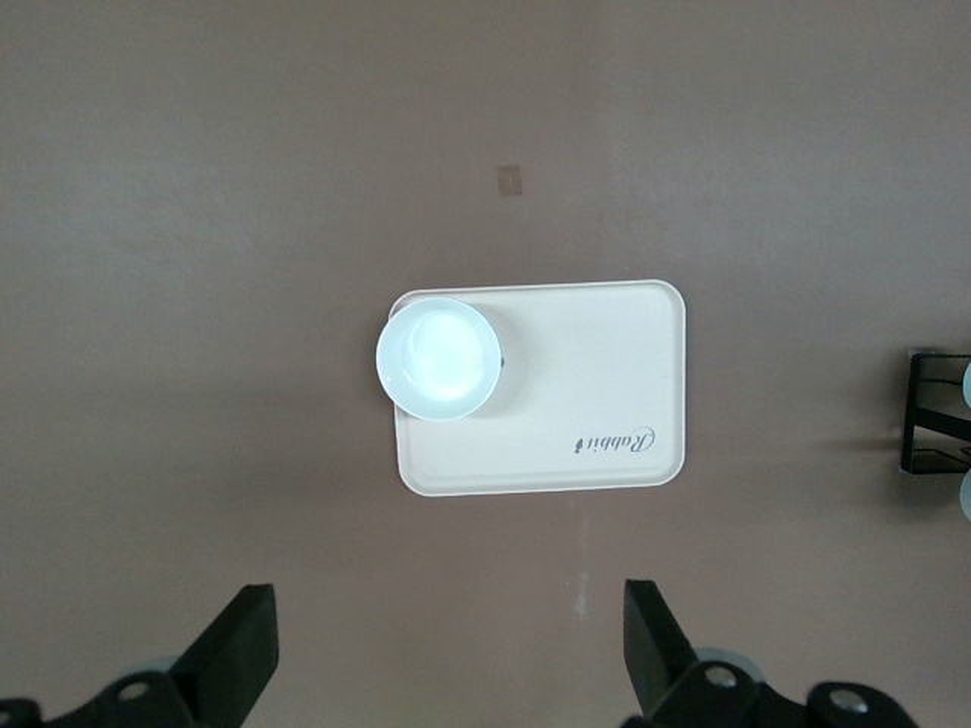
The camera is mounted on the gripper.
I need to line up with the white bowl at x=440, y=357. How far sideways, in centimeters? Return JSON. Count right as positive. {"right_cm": -4.1}
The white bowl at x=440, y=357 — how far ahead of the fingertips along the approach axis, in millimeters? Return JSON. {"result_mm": 439}
